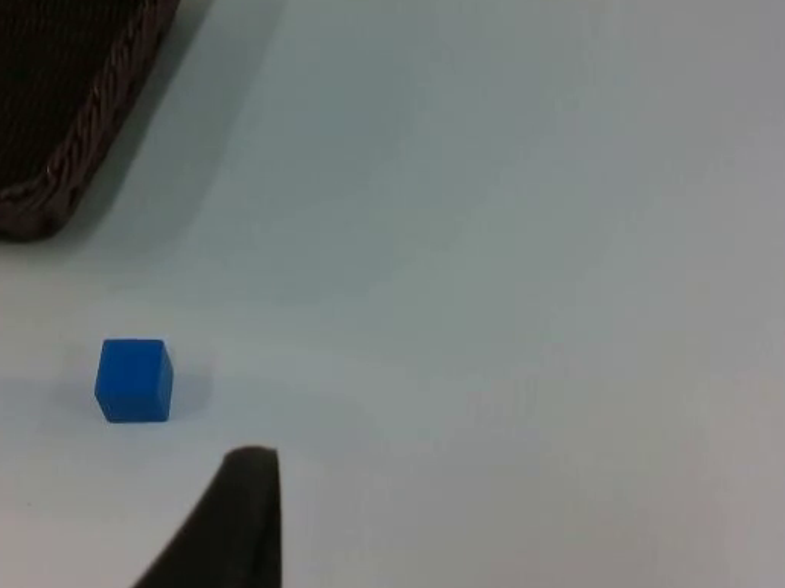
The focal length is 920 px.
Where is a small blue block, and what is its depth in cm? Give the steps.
Position in the image: (133, 380)
Edge pixels: (134, 338), (134, 422)
Size in pixels = 422 − 338 = 84 px
Actual size ≈ 4.1 cm
Distance = focal length × actual size / size in pixels = 920 × 4.1 / 84 = 44.9 cm
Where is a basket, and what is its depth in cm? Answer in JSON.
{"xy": [130, 58], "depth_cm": 52.0}
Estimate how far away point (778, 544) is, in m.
0.403
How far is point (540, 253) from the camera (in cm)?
50.8
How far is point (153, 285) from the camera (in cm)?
50.6
